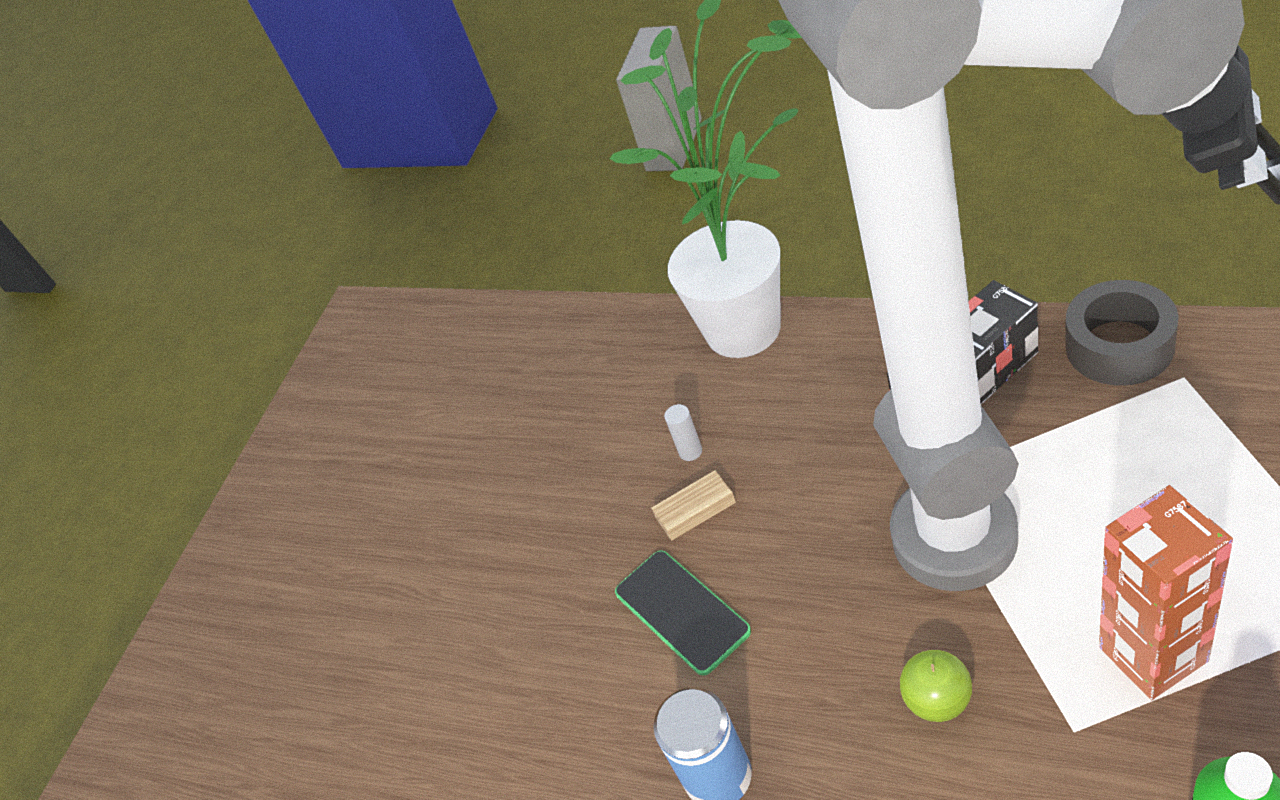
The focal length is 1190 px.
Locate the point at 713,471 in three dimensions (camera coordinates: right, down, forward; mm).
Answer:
(82, 80, 1336)

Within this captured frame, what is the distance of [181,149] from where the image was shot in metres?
3.494

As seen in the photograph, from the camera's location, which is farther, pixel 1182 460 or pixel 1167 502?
pixel 1182 460

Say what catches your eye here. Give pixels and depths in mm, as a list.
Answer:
- block (693, 505): 1313 mm

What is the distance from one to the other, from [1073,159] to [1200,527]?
1.743 m

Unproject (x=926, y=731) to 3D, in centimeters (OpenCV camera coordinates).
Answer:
(26.6, 30.7, 110.5)

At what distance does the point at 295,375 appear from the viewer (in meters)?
1.662

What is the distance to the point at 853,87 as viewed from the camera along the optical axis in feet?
2.421

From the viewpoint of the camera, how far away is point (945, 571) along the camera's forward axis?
116.7 cm

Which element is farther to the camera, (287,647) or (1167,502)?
(287,647)

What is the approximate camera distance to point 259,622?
139.5 centimetres

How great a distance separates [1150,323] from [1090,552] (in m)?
0.300

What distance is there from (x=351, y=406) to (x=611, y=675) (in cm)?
57.8

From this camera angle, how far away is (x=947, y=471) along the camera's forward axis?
104.8 cm

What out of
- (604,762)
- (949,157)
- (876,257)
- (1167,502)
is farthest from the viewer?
(604,762)

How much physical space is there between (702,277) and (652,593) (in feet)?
1.235

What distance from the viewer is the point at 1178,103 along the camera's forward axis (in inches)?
32.59

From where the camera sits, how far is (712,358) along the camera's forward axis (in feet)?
4.846
